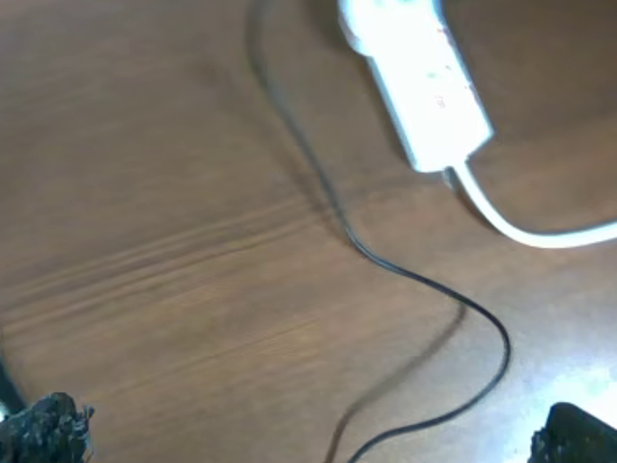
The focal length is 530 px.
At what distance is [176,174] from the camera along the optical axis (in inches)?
17.24

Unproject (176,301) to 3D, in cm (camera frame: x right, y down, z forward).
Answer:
(-10.3, 5.5, 41.9)

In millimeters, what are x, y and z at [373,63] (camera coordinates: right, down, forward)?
(54, -140, 443)

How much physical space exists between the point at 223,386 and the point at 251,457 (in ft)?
0.183

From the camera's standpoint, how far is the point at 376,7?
402 millimetres

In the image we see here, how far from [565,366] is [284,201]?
0.256m

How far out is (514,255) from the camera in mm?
427

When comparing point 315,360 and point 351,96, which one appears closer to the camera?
point 315,360

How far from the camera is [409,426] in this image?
0.402 meters

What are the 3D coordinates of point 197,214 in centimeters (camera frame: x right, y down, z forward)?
(-8.9, -1.4, 43.2)

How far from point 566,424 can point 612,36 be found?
48.1 centimetres

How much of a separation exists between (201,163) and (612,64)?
0.364 meters

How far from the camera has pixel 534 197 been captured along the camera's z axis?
0.434 meters

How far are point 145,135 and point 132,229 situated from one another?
0.079m

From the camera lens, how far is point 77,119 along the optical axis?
44.8 cm

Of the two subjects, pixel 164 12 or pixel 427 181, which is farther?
pixel 164 12

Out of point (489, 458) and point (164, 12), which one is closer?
point (489, 458)

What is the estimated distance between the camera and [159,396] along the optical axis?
0.406m

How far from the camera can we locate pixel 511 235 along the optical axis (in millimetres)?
420

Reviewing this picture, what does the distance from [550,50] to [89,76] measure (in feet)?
1.306

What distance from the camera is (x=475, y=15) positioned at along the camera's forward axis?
0.464 meters
